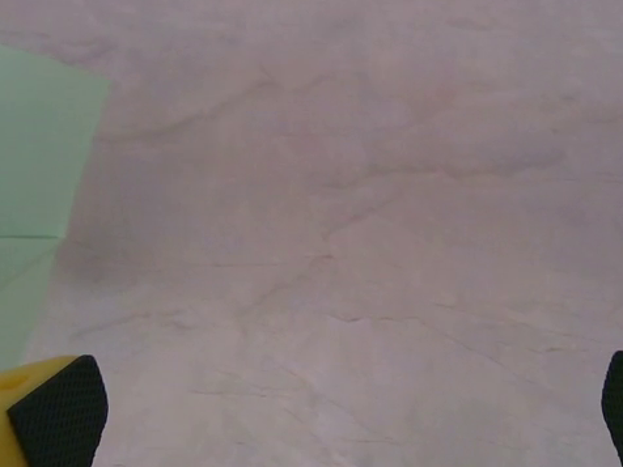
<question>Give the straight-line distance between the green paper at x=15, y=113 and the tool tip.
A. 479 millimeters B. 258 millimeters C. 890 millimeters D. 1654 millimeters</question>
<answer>B</answer>
